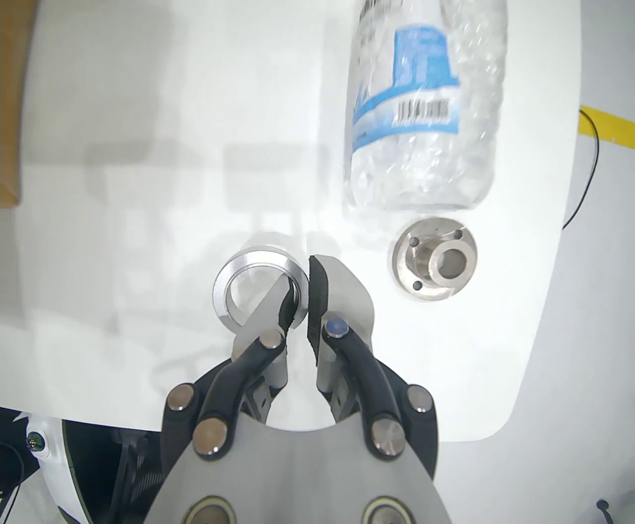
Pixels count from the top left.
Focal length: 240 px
In the camera's view, should the gripper head right or left to get from the silver flange at (435, 253) to the round metal flange at (263, 255)?
Left.

Is less or more of the silver flange at (435, 253) found on the photo's right half than on its left half?
More.

